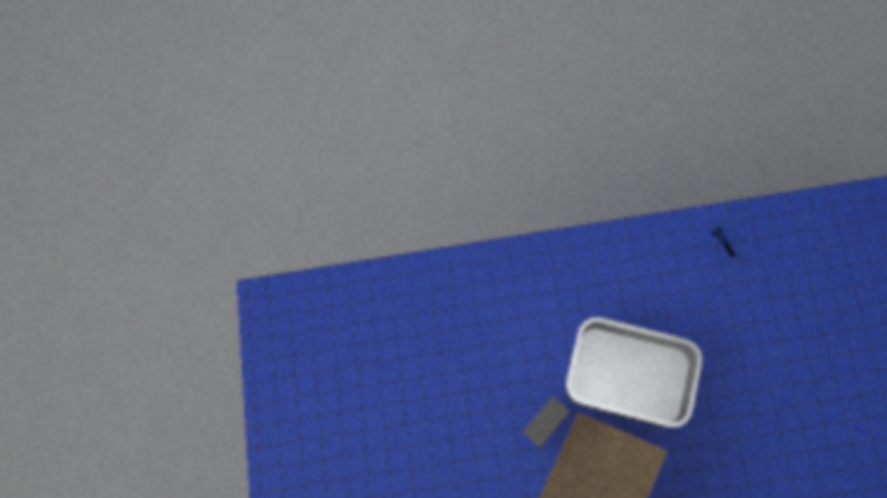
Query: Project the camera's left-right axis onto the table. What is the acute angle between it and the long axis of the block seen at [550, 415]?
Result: 47°
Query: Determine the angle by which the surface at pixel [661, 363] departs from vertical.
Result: 90°
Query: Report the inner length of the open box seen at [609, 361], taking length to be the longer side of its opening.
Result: 12.3cm
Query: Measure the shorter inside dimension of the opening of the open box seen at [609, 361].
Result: 8.2cm
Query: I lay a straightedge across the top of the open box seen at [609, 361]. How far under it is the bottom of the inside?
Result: 6.4cm
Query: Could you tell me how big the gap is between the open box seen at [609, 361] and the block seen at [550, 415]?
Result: 1.1cm
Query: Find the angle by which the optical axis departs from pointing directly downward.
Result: 14°
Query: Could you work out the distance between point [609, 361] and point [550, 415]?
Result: 9.3cm
